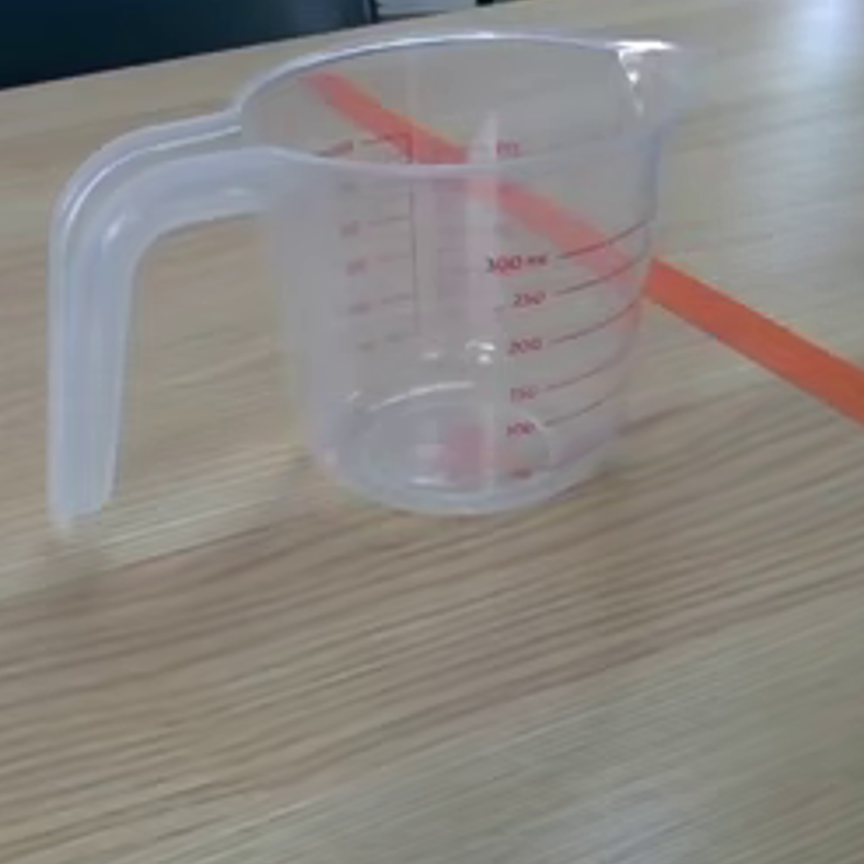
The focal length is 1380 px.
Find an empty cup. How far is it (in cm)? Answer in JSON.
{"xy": [463, 274], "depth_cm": 26.6}
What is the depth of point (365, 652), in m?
0.27
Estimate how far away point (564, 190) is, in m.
0.26
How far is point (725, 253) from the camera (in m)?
0.42
